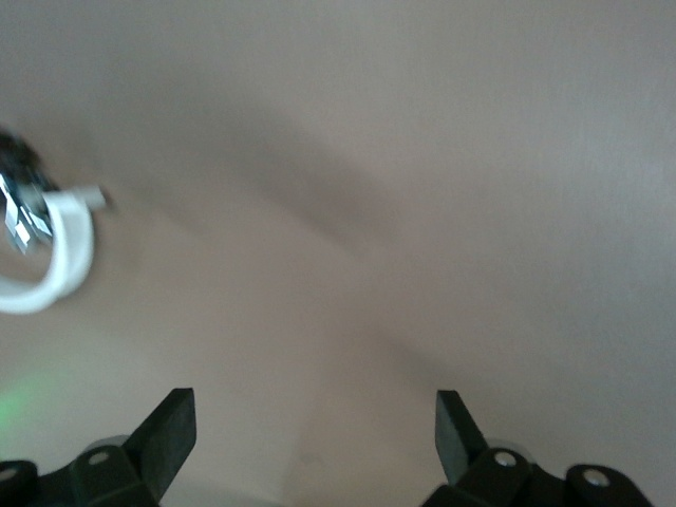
is the camera less than 30 centimeters away from the spot at x=423, y=72
Answer yes or no.
Answer:
yes
which is nearer, the spot at x=310, y=131 or the spot at x=365, y=435
Answer:
the spot at x=310, y=131
Is the spot at x=71, y=417 further back in the scene than the spot at x=385, y=346? Answer yes or no.
Answer:
yes
